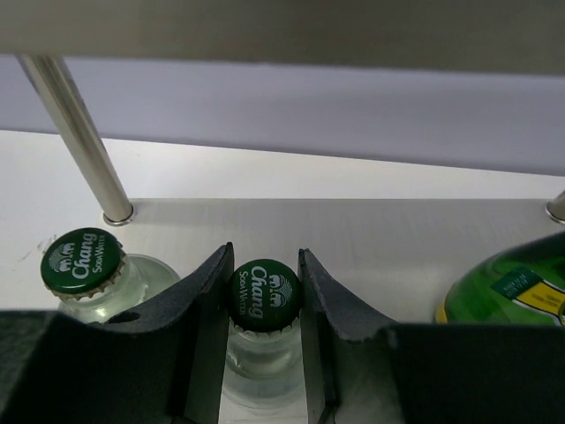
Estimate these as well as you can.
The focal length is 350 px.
What's the z-distance of the point at 43,90 from the camera? Tell me briefly. Answer: Roughly 21.1 cm.
What's the z-distance of the point at 199,93 from the camera? Tell me briefly. Answer: Roughly 41.5 cm.
What's the z-distance of the point at 113,290 from the camera? Tell me briefly. Answer: Roughly 12.8 cm.
